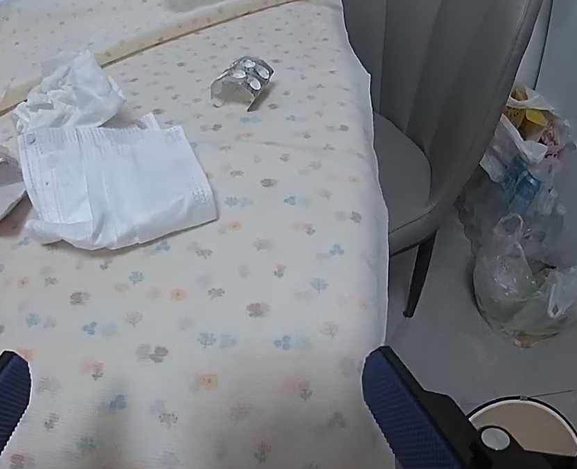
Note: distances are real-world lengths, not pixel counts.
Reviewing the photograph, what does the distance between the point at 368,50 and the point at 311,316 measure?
0.758 m

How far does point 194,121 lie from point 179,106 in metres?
0.029

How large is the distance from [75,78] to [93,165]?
0.228ft

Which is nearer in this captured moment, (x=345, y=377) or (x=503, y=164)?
(x=345, y=377)

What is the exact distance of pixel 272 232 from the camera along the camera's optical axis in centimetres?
22.5

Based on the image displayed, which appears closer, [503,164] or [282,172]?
[282,172]

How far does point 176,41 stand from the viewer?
0.412 meters

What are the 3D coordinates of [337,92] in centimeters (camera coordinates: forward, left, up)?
(32.8, -4.3, 11.2)

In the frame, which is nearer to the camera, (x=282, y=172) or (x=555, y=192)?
(x=282, y=172)

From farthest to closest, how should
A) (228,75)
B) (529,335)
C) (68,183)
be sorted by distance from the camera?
(529,335), (228,75), (68,183)

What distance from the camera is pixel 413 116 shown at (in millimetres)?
792

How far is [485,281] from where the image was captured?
97.8cm

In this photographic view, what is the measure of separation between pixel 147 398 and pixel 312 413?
68 mm

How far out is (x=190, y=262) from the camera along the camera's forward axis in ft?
0.688

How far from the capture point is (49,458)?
0.445ft

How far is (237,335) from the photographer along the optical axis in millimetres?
182

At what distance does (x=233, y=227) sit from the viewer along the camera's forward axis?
22.6 cm

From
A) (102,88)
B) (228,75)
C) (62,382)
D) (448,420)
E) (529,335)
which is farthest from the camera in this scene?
(529,335)

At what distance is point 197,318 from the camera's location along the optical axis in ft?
0.617

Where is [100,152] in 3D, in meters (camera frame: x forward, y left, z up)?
(0.229, 0.109, 0.049)

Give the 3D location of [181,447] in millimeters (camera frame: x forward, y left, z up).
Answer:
(147, 38, -83)

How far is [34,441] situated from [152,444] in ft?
0.173

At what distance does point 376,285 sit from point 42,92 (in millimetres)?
251
